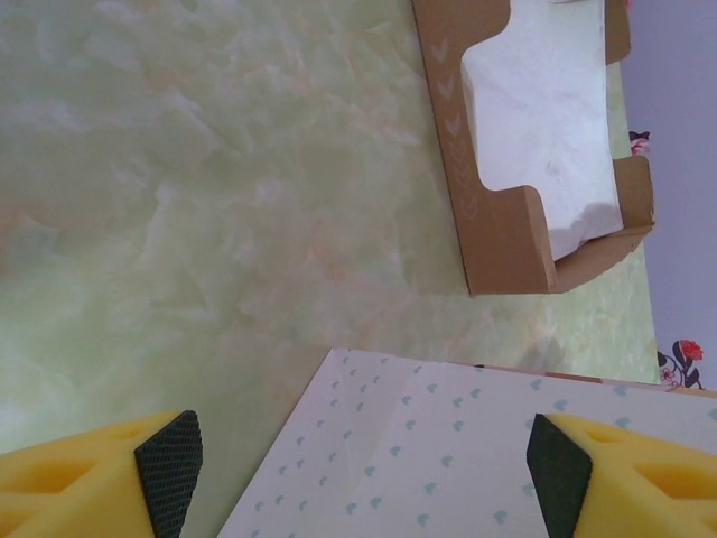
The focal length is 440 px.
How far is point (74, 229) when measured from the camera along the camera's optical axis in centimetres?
13.9

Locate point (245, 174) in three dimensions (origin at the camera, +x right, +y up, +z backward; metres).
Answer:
(-0.046, 0.039, -0.180)

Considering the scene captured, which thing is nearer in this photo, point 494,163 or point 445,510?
point 445,510

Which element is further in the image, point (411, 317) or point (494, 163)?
point (494, 163)

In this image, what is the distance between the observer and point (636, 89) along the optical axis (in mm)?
572

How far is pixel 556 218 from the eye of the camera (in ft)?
1.07

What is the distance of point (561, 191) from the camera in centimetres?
33.7

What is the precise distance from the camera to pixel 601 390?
12.9cm

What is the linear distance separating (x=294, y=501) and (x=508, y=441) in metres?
0.08

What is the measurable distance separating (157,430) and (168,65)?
0.14m

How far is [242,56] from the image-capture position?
0.596 ft

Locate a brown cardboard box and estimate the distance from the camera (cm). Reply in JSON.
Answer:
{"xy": [492, 240], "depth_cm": 26.0}

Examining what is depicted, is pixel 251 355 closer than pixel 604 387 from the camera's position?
No

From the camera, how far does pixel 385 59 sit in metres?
0.24

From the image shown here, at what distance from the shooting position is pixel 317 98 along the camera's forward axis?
20.8 cm

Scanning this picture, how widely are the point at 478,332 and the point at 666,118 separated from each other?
47.5 centimetres

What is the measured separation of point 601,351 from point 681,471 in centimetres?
41.5

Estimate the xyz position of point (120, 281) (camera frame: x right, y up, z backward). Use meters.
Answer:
(-0.080, -0.004, -0.147)
